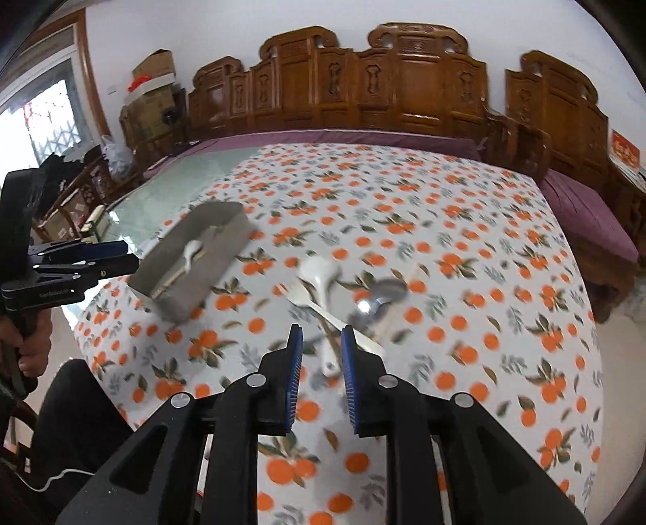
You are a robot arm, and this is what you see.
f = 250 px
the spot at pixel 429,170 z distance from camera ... 19.8 inches.
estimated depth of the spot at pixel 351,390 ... 3.1 inches.
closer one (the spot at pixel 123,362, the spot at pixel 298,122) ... The spot at pixel 123,362.
